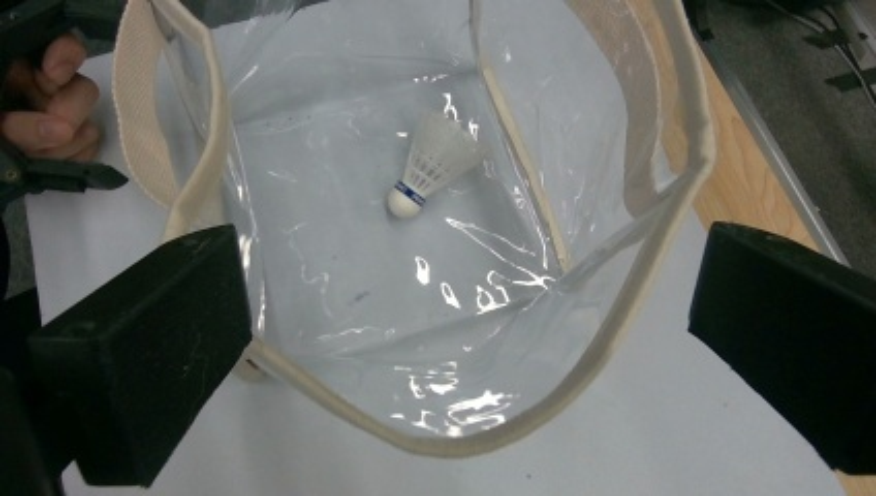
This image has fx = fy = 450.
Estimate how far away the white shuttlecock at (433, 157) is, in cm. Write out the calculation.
True size ≈ 8.7 cm
Edges: (388, 203), (461, 130)
Size in pixels = √((461 − 388)² + (203 − 130)²) = 103 px
Distance = focal length × true size ÷ size in pixels = 450 × 8.7 ÷ 103 = 38.0 cm
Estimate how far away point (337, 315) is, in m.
0.327
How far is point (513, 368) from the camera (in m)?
0.322
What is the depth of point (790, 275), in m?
0.069
